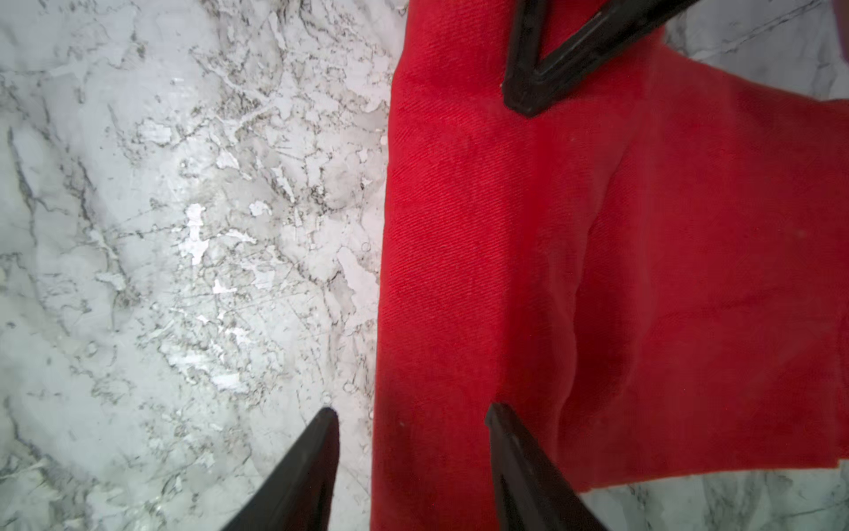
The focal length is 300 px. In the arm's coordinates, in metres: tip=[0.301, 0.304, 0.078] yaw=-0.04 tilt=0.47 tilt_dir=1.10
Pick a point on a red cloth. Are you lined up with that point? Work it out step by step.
Red cloth: at (614, 277)
Where the gripper would land: (406, 398)
Offset right in the picture ≈ 0.102 m
Offset up in the picture ≈ 0.041 m
Picture right, in the arm's axes = (cos(yaw), sin(yaw)) = (cos(-0.04), sin(-0.04)) = (0.999, -0.040)
Picture up, in the arm's axes = (-sin(yaw), cos(yaw)) = (0.040, 0.999)
Move = offset right × picture right + offset up × picture up = 0.102 × (0.999, -0.040) + 0.041 × (0.040, 0.999) = (0.104, 0.037) m
Target = tip + move = (0.301, 0.304) + (0.104, 0.037) = (0.405, 0.341) m
Length of the move = √(0.104² + 0.037²) = 0.110 m
Lined up (within 0.02 m)? 0.110 ≥ 0.02, so no
